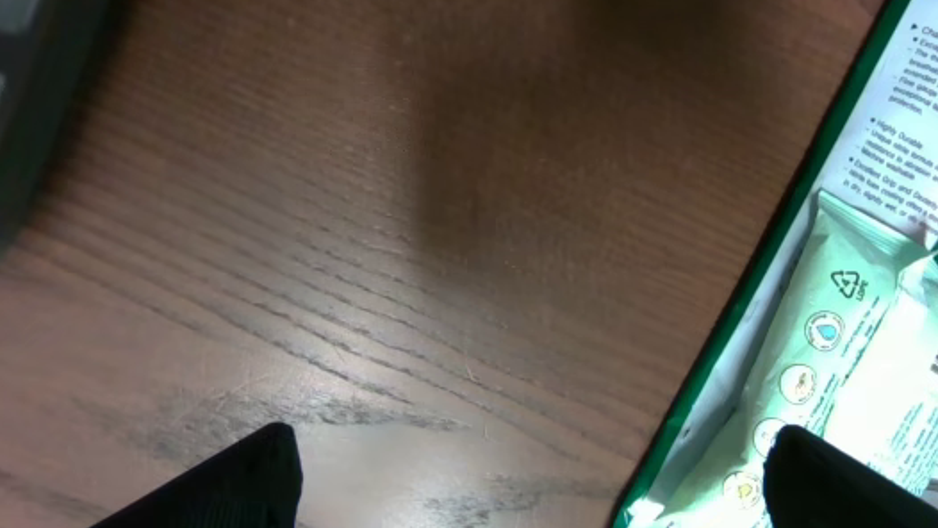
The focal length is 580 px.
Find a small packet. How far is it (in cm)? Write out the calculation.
Pixel: (887, 338)
Edges: (752, 369), (933, 462)
Size in the image = sqrt((933 - 752)**2 + (462 - 369)**2) = 203 px
Physical size ~ 7.0 cm
Depth = focal length * physical size / size in the image = 580 * 7.0 / 203 = 20.0 cm
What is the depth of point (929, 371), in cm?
18.9
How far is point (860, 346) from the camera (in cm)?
18.5
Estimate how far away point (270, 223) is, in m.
0.191
